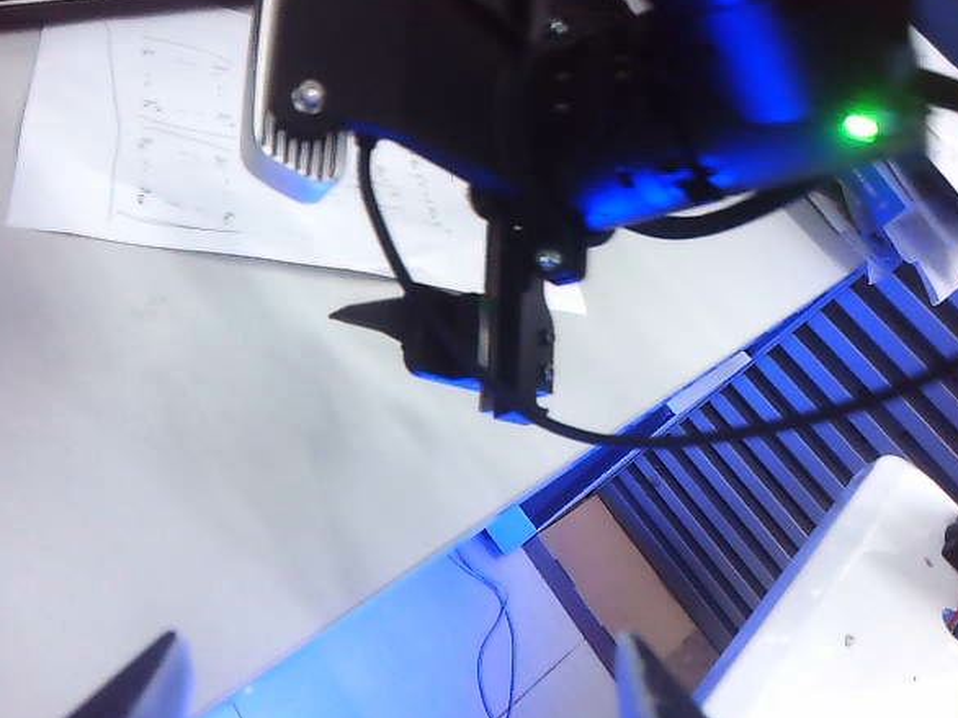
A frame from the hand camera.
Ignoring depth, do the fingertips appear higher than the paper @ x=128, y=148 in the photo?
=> No.
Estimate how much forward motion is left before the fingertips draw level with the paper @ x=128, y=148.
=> Around 28.6 cm.
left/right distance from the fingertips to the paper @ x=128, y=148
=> 15.5 cm left.
